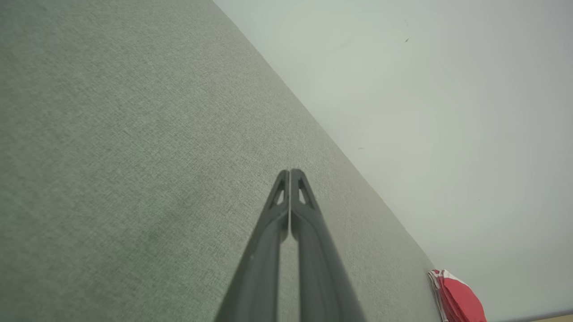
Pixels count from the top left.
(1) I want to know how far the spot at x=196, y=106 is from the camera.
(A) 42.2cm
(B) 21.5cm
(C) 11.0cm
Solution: (B) 21.5cm
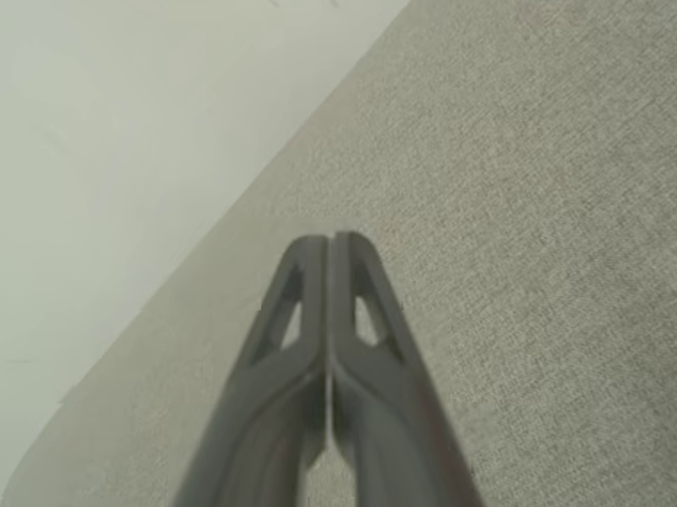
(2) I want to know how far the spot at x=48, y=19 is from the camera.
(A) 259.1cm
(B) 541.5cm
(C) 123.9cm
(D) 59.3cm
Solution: (D) 59.3cm
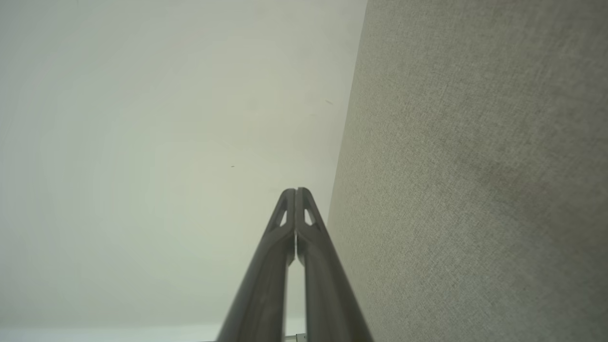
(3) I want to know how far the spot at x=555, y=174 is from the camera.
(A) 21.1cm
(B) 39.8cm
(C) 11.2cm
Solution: (C) 11.2cm
